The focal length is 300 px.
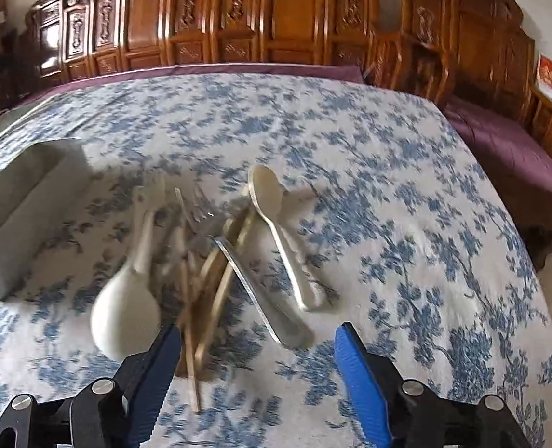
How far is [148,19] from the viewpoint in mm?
1088

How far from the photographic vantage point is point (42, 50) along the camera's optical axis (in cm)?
117.4

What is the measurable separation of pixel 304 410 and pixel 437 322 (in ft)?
0.405

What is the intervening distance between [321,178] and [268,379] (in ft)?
0.723

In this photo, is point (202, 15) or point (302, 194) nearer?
point (302, 194)

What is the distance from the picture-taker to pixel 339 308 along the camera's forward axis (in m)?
0.208

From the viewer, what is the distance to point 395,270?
0.768 feet

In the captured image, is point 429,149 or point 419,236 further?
point 429,149

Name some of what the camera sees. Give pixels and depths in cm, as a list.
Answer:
- white spoon (266, 191): 28.0 cm
- big white ladle (125, 310): 17.3 cm
- metal spoon (260, 296): 21.2 cm

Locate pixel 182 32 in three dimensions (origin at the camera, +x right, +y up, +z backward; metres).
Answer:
(-0.408, 0.898, -1.116)

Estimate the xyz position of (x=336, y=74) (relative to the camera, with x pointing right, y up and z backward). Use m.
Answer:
(0.233, 0.572, -1.014)

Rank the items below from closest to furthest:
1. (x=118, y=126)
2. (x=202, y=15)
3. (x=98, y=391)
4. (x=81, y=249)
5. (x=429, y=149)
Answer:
(x=98, y=391) < (x=81, y=249) < (x=429, y=149) < (x=118, y=126) < (x=202, y=15)

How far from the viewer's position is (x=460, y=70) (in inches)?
39.18

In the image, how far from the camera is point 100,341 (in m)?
0.167

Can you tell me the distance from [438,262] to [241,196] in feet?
0.657

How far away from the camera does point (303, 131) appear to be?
406 millimetres

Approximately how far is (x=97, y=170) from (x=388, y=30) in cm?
123.9

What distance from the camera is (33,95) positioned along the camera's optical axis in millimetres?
1212
